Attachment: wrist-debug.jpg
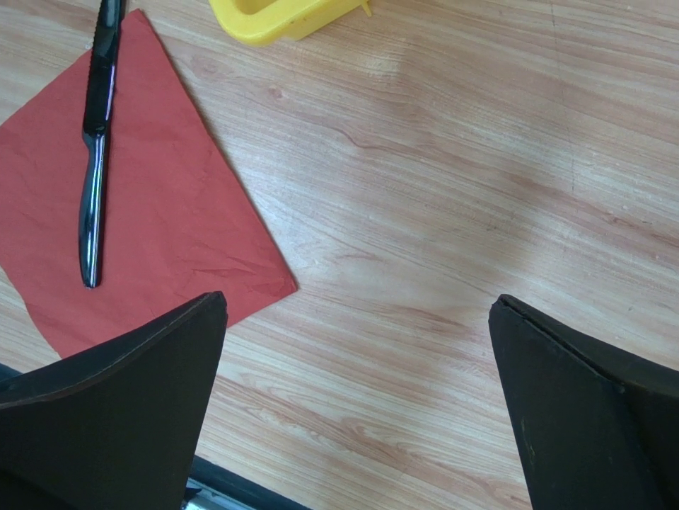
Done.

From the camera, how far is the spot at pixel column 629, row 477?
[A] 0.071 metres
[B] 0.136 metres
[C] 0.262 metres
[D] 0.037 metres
[A] 0.071 metres
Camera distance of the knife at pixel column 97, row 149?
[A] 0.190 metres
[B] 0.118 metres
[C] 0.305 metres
[C] 0.305 metres
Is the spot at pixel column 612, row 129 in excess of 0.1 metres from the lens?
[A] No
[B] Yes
[B] Yes
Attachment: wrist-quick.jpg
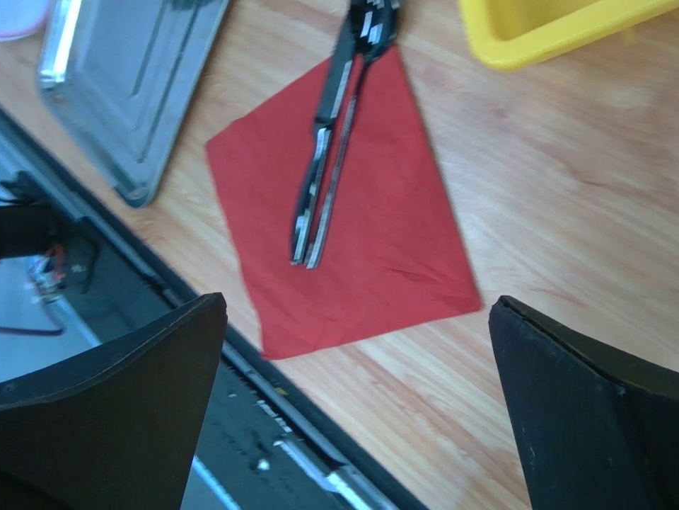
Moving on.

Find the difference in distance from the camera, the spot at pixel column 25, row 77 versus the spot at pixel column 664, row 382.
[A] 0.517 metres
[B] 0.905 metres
[A] 0.517 metres
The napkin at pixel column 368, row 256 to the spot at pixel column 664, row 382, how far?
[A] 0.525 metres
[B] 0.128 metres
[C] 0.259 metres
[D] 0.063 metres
[C] 0.259 metres
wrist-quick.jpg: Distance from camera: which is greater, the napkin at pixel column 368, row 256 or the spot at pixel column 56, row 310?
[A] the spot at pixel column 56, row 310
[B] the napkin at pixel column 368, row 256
[A] the spot at pixel column 56, row 310
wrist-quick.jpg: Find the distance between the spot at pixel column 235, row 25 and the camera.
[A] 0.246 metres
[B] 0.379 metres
[B] 0.379 metres
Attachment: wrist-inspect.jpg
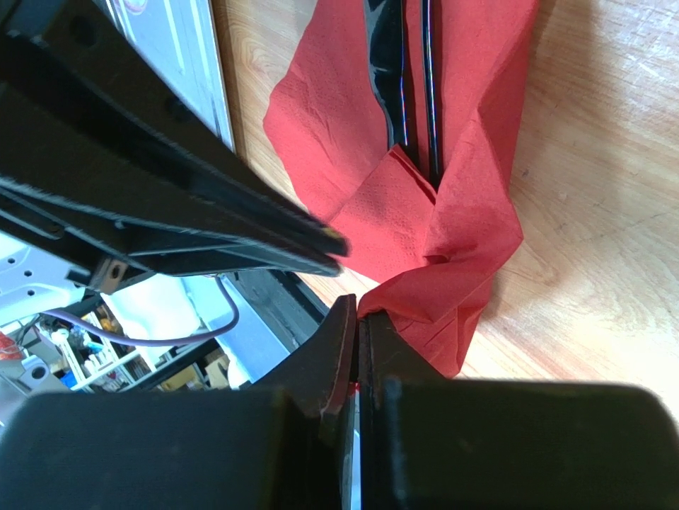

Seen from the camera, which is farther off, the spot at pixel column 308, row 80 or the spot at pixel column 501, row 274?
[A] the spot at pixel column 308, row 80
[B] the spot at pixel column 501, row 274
[A] the spot at pixel column 308, row 80
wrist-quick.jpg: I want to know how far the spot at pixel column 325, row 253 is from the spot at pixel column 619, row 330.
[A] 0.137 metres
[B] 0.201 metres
[B] 0.201 metres
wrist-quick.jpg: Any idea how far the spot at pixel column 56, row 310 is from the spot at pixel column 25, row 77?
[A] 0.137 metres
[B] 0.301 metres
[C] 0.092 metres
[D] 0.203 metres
[B] 0.301 metres
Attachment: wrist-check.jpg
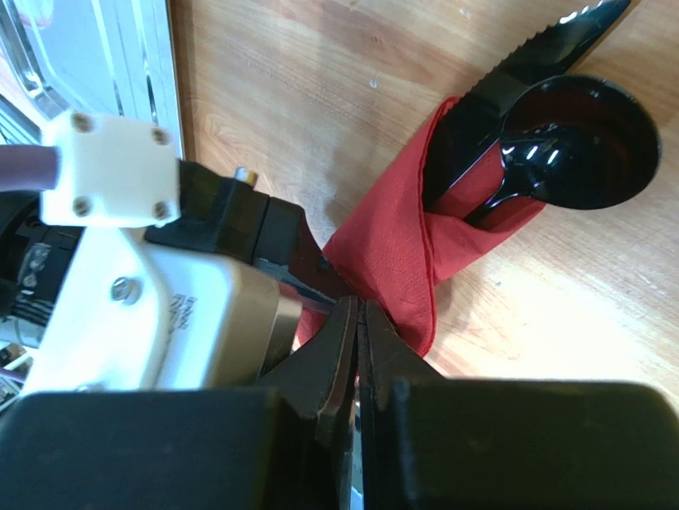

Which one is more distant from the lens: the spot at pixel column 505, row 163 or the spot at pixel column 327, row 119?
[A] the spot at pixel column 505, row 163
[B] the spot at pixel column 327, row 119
[B] the spot at pixel column 327, row 119
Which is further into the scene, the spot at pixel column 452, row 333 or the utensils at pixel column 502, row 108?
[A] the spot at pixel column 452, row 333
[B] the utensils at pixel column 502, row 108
[A] the spot at pixel column 452, row 333
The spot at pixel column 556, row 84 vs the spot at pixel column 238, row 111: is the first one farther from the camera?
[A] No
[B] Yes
[A] No
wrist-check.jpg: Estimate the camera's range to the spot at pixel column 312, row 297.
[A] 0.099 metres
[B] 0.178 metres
[B] 0.178 metres
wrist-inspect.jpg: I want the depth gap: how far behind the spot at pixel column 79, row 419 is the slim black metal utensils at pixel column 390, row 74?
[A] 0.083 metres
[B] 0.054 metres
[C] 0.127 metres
[C] 0.127 metres
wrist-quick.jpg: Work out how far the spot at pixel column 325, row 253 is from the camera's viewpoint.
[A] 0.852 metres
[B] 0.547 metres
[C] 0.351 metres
[C] 0.351 metres
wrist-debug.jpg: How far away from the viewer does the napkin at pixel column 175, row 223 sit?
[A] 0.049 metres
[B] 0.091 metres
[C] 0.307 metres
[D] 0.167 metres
[C] 0.307 metres
